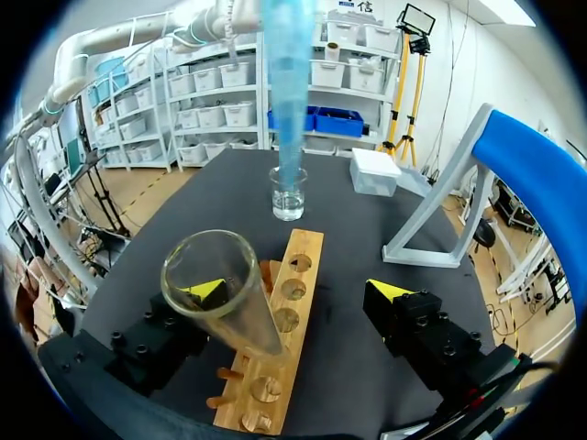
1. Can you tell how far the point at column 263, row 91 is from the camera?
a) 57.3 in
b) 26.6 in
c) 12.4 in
a
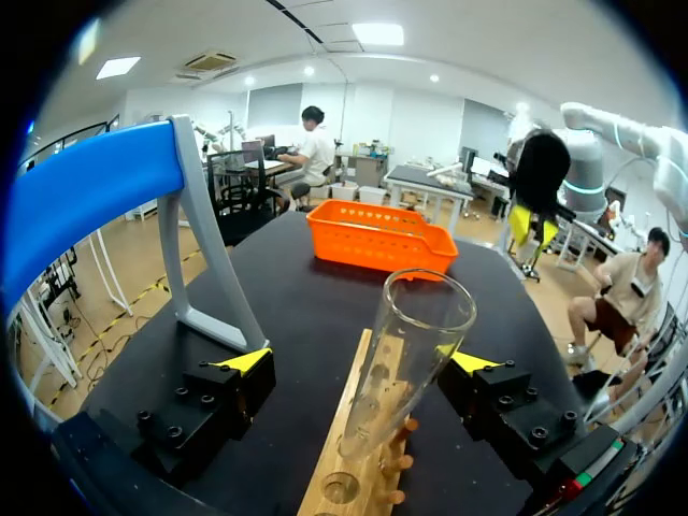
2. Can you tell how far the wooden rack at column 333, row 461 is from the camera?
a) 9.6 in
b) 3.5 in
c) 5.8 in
c
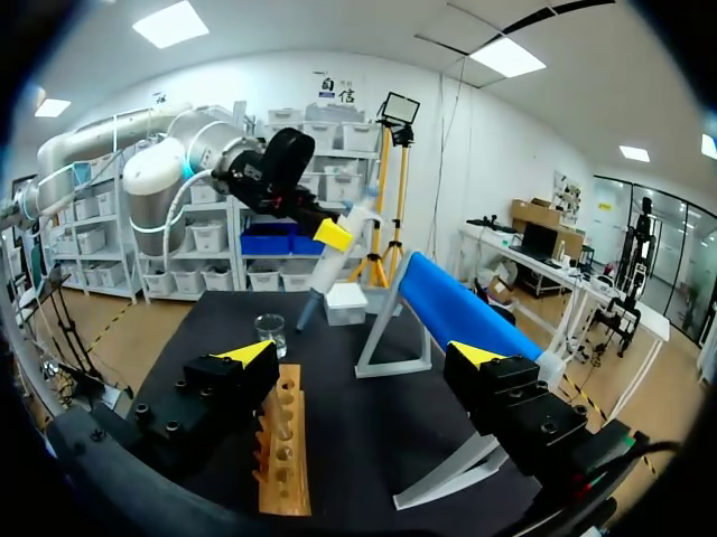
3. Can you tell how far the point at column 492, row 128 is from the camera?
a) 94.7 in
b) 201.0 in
a
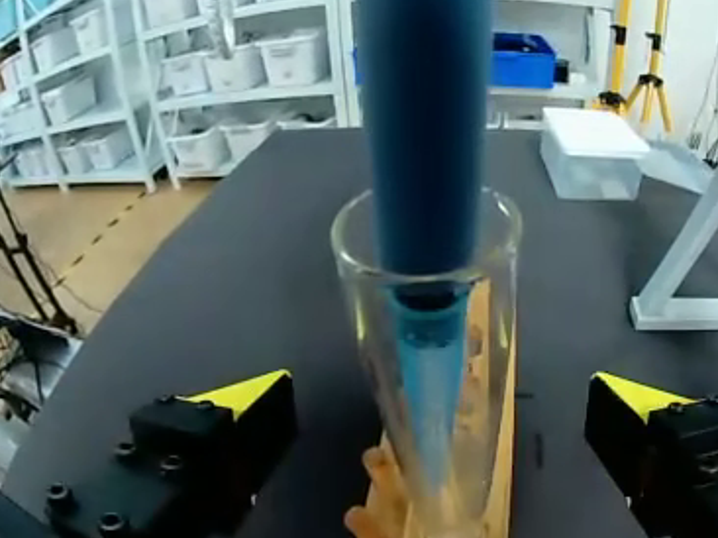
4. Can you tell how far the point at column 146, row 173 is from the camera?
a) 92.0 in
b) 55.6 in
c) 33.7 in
a
